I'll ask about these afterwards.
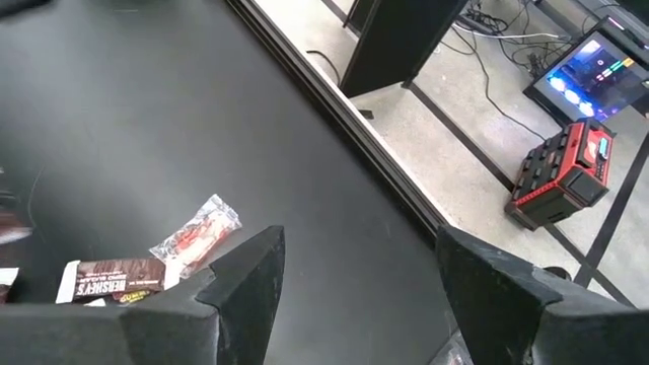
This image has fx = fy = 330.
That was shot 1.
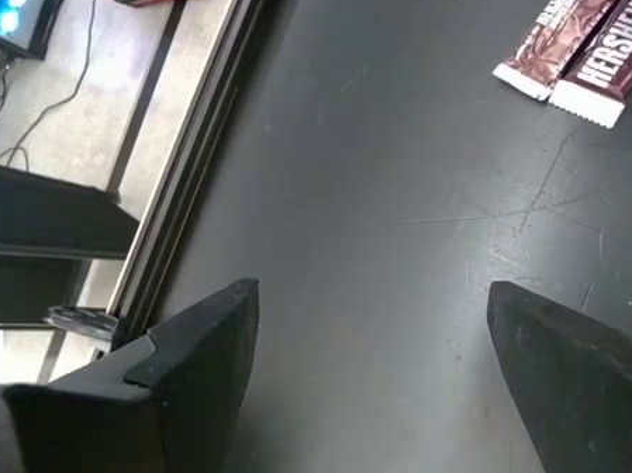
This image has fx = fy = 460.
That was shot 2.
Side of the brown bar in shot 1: left.
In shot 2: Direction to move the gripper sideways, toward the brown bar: right.
